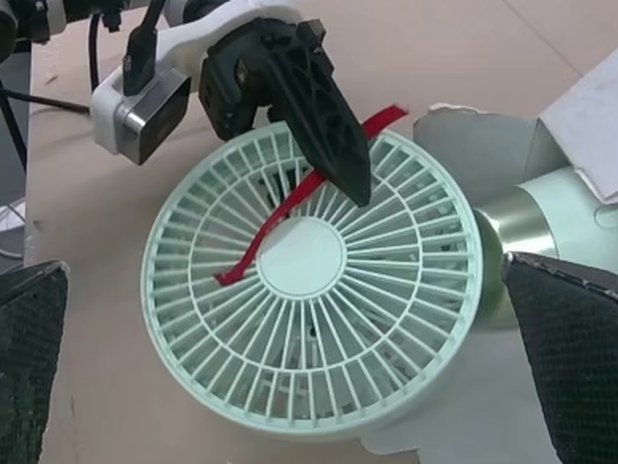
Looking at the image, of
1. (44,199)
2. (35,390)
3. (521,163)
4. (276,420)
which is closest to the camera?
(35,390)

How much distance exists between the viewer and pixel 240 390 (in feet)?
0.773

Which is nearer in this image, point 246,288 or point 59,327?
point 59,327

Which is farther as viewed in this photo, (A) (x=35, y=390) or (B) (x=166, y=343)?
(B) (x=166, y=343)

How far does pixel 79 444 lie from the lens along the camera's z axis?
0.941 ft

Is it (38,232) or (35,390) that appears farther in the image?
(38,232)

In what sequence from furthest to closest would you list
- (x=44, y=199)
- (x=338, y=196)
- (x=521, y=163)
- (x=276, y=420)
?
1. (x=44, y=199)
2. (x=521, y=163)
3. (x=338, y=196)
4. (x=276, y=420)

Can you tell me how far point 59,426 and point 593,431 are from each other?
27.5 cm

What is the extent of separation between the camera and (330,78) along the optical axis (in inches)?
10.69

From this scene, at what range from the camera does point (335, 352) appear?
240 millimetres

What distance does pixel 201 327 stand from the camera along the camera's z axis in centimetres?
24.8

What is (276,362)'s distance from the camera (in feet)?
0.791

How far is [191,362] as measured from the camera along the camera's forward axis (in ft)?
0.791

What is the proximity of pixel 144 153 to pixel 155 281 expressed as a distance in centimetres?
7.1

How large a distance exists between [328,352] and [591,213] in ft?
0.403

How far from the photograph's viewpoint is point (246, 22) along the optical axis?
0.285 meters

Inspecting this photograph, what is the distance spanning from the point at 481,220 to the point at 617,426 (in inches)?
7.86

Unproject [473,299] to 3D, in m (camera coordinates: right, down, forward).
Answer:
(0.059, 0.025, 0.235)

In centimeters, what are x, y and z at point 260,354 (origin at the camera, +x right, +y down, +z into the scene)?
(-1.9, 4.8, 24.2)

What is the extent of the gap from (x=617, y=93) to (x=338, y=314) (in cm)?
15.3

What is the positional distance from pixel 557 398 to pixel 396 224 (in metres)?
0.173

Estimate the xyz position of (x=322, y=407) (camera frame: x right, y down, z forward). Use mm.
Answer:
(4, 65, 233)

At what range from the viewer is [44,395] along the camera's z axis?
3.33 inches
